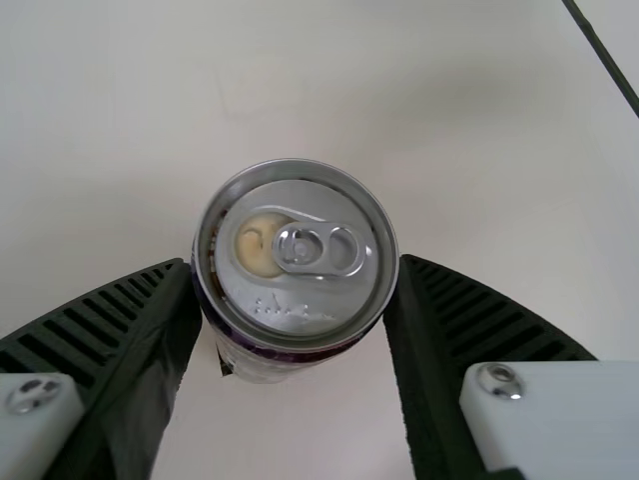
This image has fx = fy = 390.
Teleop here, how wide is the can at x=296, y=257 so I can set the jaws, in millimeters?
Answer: 58 millimeters
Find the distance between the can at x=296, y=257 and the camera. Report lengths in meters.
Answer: 0.106 meters
